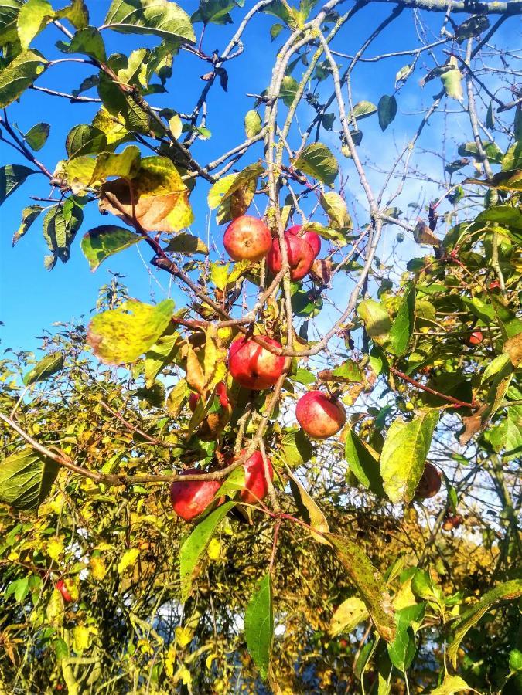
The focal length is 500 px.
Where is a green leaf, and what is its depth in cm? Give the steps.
Pixel: (260, 625)
Edge pixels: (261, 677), (265, 574)
Size in the image = √((265 - 261)² + (677 - 574)²) = 103 px
Physical size ≈ 8.0 cm
Distance = focal length · physical size / size in the image = 500 · 8.0 / 103 = 38.8 cm
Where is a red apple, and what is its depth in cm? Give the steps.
Pixel: (254, 363)
Edge pixels: (229, 349), (279, 376)
Size in the image = √((279 - 229)² + (376 - 349)²) = 57 px
Physical size ≈ 6.0 cm
Distance = focal length · physical size / size in the image = 500 · 6.0 / 57 = 52.6 cm
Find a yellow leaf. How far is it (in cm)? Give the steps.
Pixel: (150, 197)
Edge pixels: (100, 191), (188, 201)
Size in the image = √((188 - 100)² + (201 - 191)²) = 89 px
Physical size ≈ 7.5 cm
Distance = focal length · physical size / size in the image = 500 · 7.5 / 89 = 42.1 cm
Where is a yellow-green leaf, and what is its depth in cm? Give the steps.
Pixel: (407, 454)
Edge pixels: (391, 500), (421, 409)
Size in the image = √((421 - 391)² + (500 - 409)²) = 96 px
Physical size ≈ 9.2 cm
Distance = focal length · physical size / size in the image = 500 · 9.2 / 96 = 47.9 cm
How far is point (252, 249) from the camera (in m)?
0.597
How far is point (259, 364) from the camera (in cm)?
51.4
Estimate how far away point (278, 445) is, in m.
0.623
